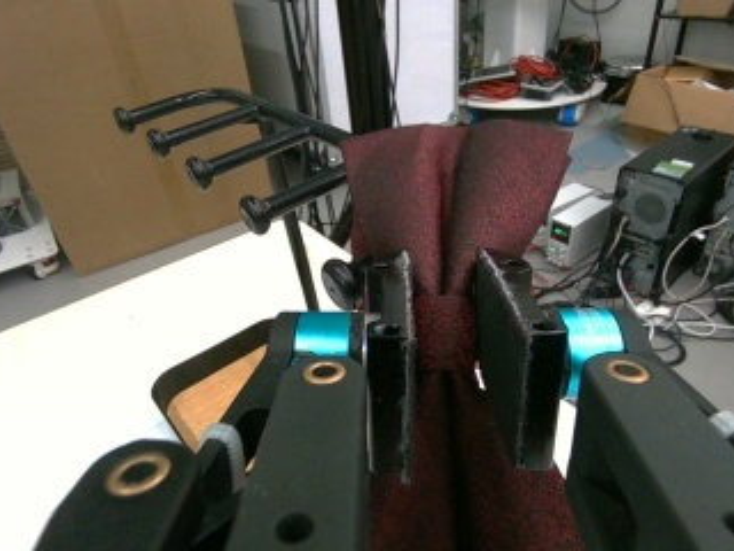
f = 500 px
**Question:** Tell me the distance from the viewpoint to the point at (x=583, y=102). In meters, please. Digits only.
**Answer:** 2.58

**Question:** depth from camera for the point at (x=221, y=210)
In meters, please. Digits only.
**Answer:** 1.89

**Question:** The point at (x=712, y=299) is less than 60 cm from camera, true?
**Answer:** no

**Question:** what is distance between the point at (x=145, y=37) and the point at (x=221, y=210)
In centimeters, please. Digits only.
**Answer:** 61

